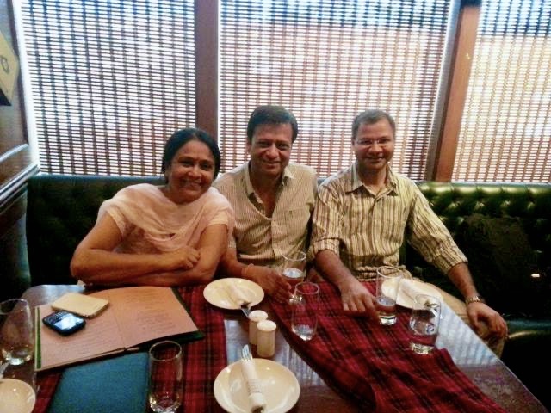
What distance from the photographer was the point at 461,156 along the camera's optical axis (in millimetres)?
2734

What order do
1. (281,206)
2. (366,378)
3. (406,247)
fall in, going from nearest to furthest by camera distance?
(366,378)
(281,206)
(406,247)

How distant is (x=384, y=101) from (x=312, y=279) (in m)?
1.35

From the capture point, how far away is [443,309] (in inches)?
54.4

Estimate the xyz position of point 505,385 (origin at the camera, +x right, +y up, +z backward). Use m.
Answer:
(0.59, -0.46, -1.01)

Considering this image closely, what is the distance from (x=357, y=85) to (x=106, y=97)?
1.56 meters

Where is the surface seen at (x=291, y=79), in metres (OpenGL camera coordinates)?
(0.10, 0.80, -2.47)

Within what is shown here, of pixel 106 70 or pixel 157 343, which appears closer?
pixel 157 343

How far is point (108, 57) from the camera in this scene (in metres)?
2.33

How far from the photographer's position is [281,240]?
2012 millimetres

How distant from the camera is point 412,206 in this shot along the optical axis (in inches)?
84.1

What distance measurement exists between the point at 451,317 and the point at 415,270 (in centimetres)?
115

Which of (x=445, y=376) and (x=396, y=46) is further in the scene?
(x=396, y=46)

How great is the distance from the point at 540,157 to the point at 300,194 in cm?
191

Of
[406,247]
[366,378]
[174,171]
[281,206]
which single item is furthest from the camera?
[406,247]

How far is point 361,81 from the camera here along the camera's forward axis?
2514 millimetres

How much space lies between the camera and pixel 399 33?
2457 millimetres

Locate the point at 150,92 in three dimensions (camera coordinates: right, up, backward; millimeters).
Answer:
(-768, 699, -2420)

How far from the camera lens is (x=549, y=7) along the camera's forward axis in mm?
2498

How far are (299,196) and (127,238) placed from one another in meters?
0.87

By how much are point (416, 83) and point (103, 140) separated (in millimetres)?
2030

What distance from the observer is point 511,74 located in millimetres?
2578

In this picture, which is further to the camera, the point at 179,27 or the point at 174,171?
the point at 179,27
